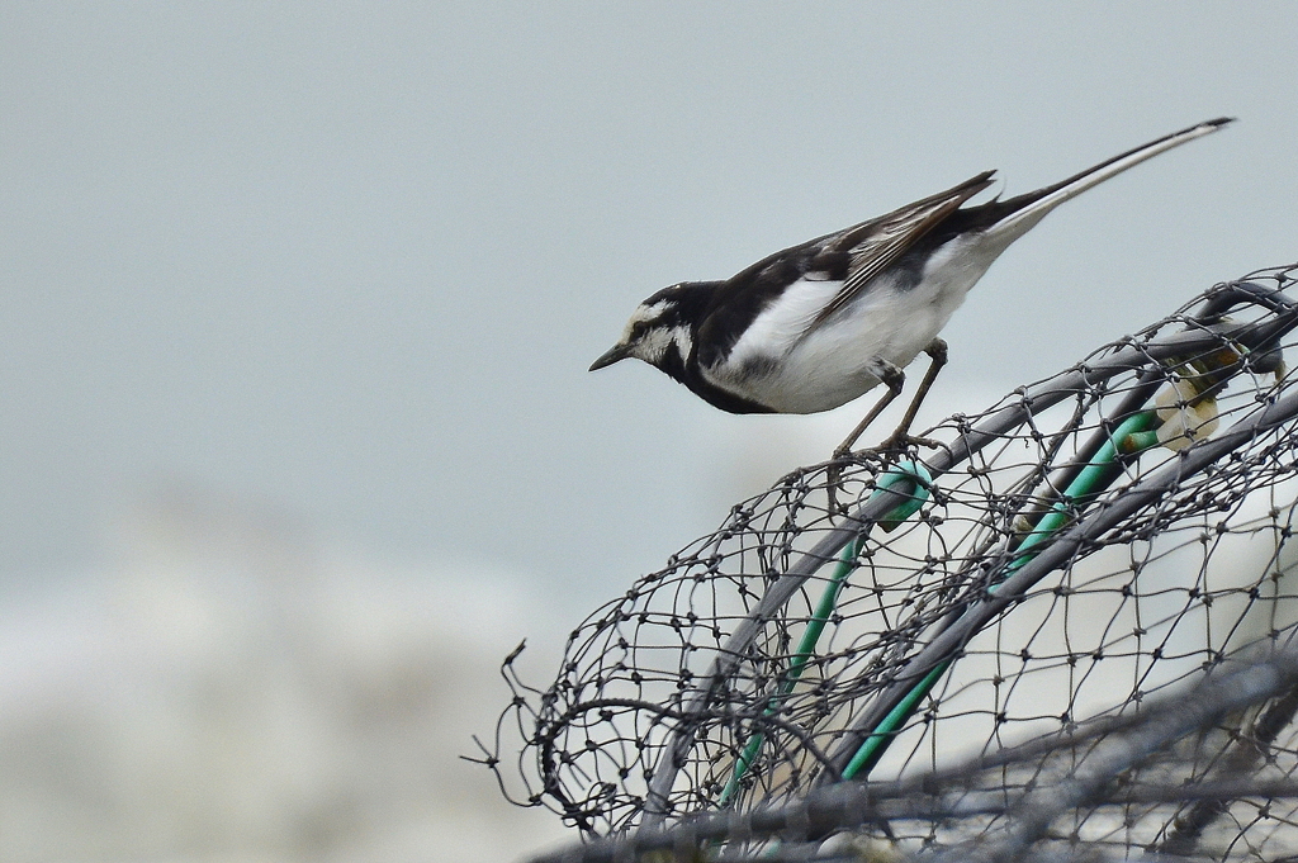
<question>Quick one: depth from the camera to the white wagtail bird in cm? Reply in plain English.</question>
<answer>Depth: 51.0 centimetres.</answer>
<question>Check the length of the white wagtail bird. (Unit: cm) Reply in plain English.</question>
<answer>I make the white wagtail bird about 18.0 centimetres.</answer>
